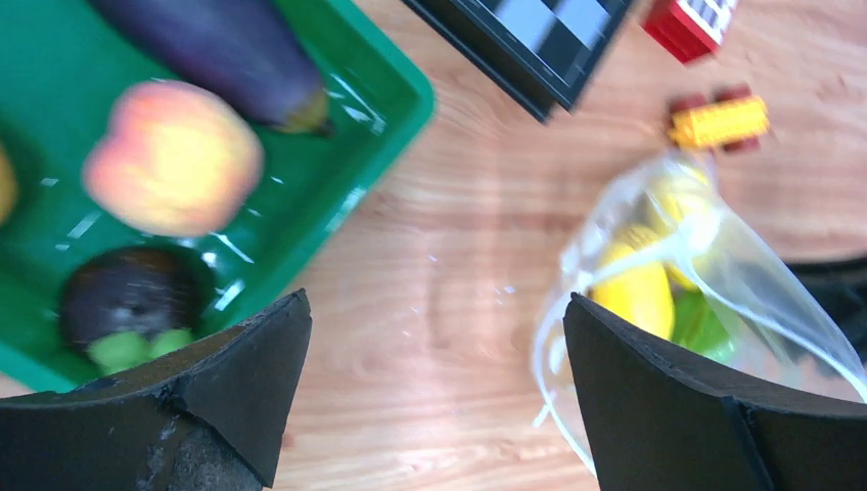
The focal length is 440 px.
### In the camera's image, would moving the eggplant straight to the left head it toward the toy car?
no

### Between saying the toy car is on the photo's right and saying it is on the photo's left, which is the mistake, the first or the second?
the second

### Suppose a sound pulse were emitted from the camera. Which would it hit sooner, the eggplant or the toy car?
the eggplant

